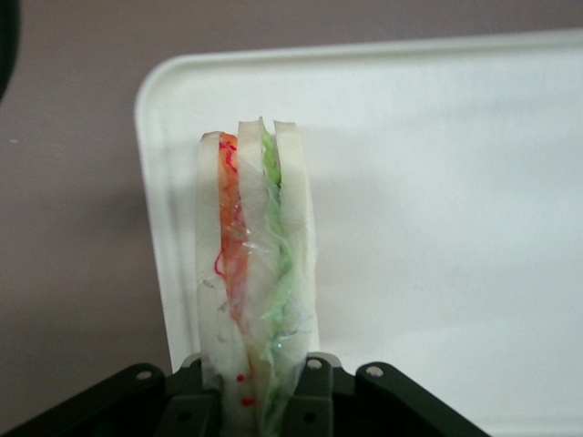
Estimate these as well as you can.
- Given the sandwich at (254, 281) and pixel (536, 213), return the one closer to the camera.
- The sandwich at (254, 281) is closer.
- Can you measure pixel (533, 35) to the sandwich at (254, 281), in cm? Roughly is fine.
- Close to 22 cm.
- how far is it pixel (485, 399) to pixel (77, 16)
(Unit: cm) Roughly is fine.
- Around 36 cm.
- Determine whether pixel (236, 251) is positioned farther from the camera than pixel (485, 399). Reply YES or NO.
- NO
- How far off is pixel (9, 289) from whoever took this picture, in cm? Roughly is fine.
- The camera is 24 cm from pixel (9, 289).
